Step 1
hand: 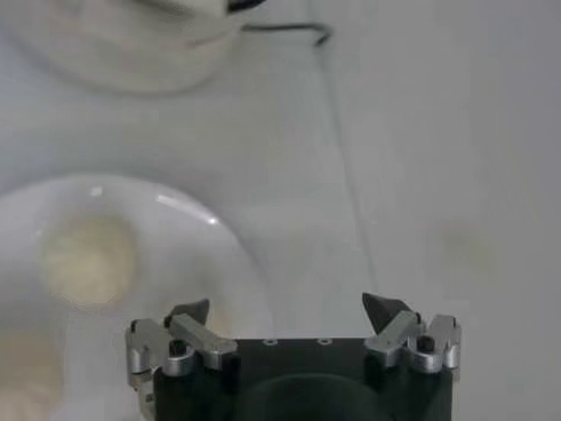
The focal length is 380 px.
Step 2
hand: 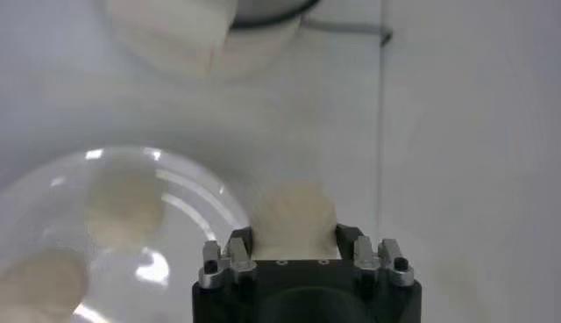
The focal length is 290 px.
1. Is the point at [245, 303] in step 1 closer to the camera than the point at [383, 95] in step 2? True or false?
True
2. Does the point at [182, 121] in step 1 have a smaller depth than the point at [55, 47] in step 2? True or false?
False
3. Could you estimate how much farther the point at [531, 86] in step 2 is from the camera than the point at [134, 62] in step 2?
About 9.2 inches
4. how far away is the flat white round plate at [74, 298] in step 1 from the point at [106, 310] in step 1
About 1.2 inches
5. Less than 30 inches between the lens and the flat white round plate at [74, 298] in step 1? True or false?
True
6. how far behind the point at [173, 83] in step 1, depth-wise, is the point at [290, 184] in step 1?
About 3.4 inches
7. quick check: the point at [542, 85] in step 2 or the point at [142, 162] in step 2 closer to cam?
The point at [142, 162] in step 2
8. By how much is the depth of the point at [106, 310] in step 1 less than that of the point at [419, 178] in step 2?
5.9 inches
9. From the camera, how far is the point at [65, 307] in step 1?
About 12.5 inches
